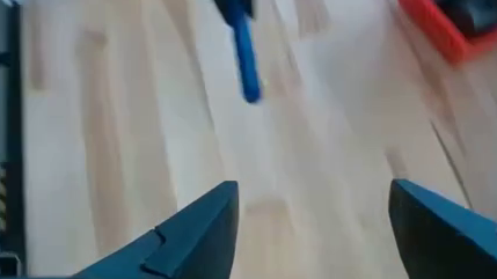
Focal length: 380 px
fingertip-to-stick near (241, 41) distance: 0.134 meters
